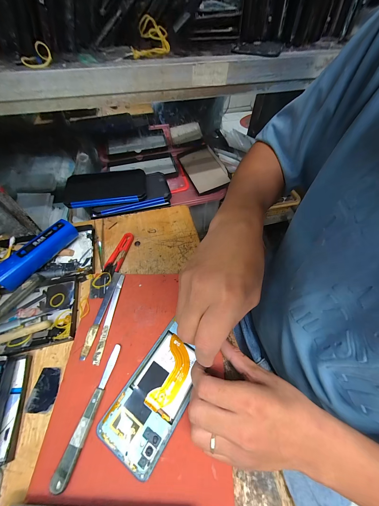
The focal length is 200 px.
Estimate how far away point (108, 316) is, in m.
0.286
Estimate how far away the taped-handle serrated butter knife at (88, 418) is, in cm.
22.6
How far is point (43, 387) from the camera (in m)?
0.240
